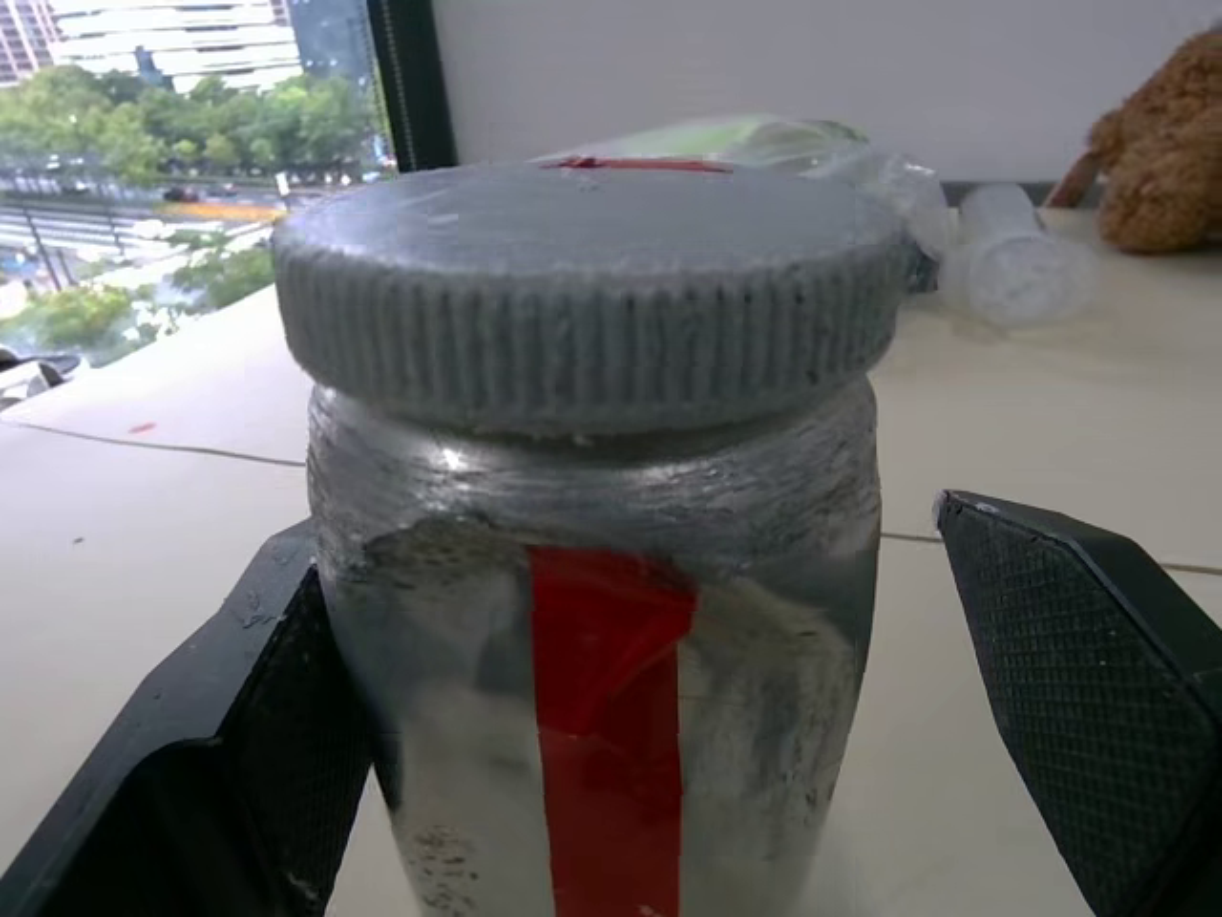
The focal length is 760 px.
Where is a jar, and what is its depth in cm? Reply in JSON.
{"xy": [596, 469], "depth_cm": 5.7}
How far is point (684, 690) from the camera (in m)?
0.06
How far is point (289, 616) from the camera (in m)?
0.07
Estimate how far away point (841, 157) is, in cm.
36.4
